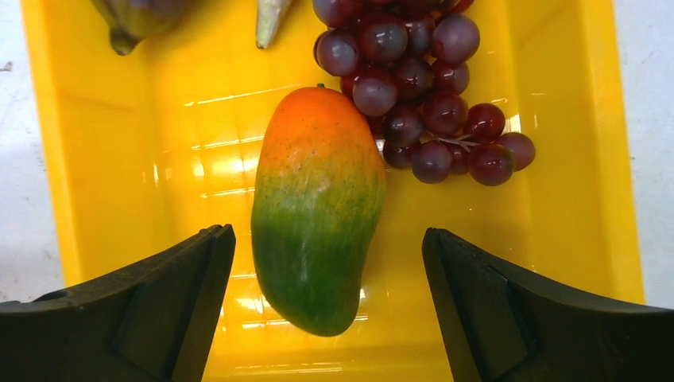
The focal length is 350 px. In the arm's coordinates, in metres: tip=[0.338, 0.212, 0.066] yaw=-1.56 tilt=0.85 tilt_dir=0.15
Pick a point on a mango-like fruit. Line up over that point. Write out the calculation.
Mango-like fruit: pixel (318, 200)
Where the gripper would land: (327, 232)
Error right in the picture ~ -0.004 m
Error up in the picture ~ 0.014 m
Picture right, in the arm's axes = (cos(yaw), sin(yaw)) = (cos(-1.56), sin(-1.56)) = (0.011, -1.000)
Picture up, in the arm's axes = (-sin(yaw), cos(yaw)) = (1.000, 0.011)
Move = error right * picture right + error up * picture up = -0.004 * (0.011, -1.000) + 0.014 * (1.000, 0.011) = (0.014, 0.004) m
Target = tip + move = (0.338, 0.212) + (0.014, 0.004) = (0.352, 0.216) m
Distance to move = sqrt(0.014**2 + 0.004**2) = 0.015 m
Lined up before the move (within 0.02 m)? 0.015 < 0.02, so yes
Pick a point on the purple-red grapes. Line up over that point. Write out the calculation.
Purple-red grapes: pixel (421, 88)
Where the gripper would land: (327, 232)
Error right in the picture ~ 0.041 m
Error up in the picture ~ 0.064 m
Picture right, in the arm's axes = (cos(yaw), sin(yaw)) = (cos(-1.56), sin(-1.56)) = (0.011, -1.000)
Picture up, in the arm's axes = (-sin(yaw), cos(yaw)) = (1.000, 0.011)
Move = error right * picture right + error up * picture up = 0.041 * (0.011, -1.000) + 0.064 * (1.000, 0.011) = (0.064, -0.040) m
Target = tip + move = (0.338, 0.212) + (0.064, -0.040) = (0.402, 0.172) m
Distance to move = sqrt(0.064**2 + (-0.040)**2) = 0.075 m
Lined up before the move (within 0.02 m)? 0.075 >= 0.02, so no
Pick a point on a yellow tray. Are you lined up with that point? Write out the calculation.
Yellow tray: pixel (80, 176)
Where the gripper would land: (327, 232)
Error right in the picture ~ -0.120 m
Error up in the picture ~ 0.024 m
Picture right, in the arm's axes = (cos(yaw), sin(yaw)) = (cos(-1.56), sin(-1.56)) = (0.011, -1.000)
Picture up, in the arm's axes = (-sin(yaw), cos(yaw)) = (1.000, 0.011)
Move = error right * picture right + error up * picture up = -0.120 * (0.011, -1.000) + 0.024 * (1.000, 0.011) = (0.023, 0.120) m
Target = tip + move = (0.338, 0.212) + (0.023, 0.120) = (0.361, 0.332) m
Distance to move = sqrt(0.023**2 + 0.120**2) = 0.122 m
Lined up (within 0.02 m)? 0.122 >= 0.02, so no
